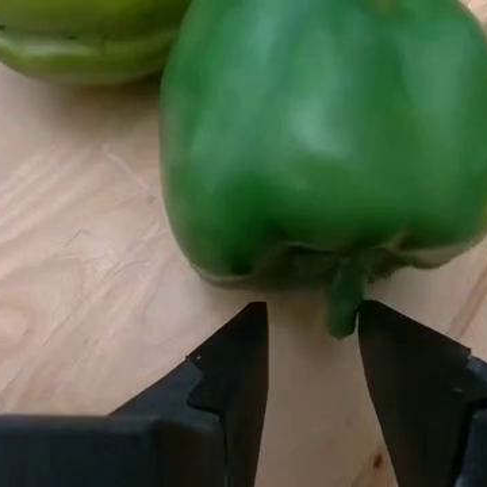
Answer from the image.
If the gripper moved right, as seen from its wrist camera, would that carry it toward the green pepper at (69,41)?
no

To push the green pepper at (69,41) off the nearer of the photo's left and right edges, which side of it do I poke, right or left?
right

